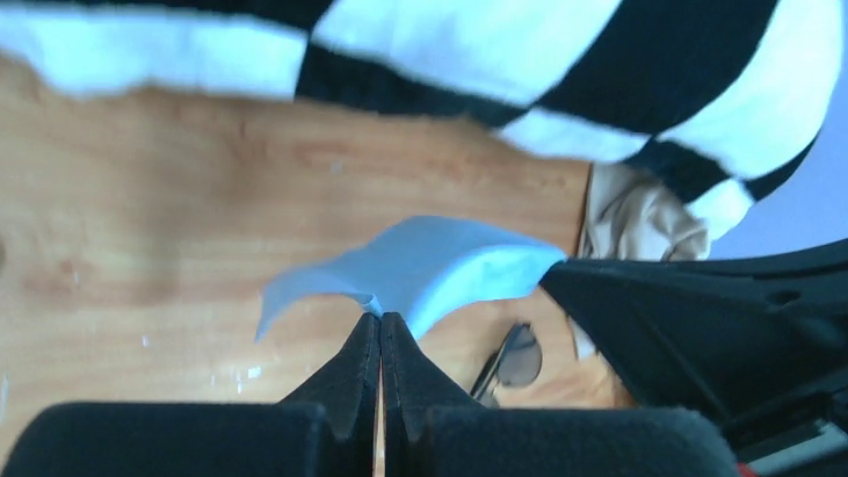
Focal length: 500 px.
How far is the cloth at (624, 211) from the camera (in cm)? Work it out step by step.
True size: about 10.6 cm
Edges: (585, 210), (691, 215)
Apparent size = sqrt((691 - 585)^2 + (215 - 210)^2) = 106 px
Depth = focal length * true size / apparent size = 500 * 10.6 / 106 = 50.0 cm
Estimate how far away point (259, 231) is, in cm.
32.8
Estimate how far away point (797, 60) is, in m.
0.366
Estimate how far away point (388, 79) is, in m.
0.267
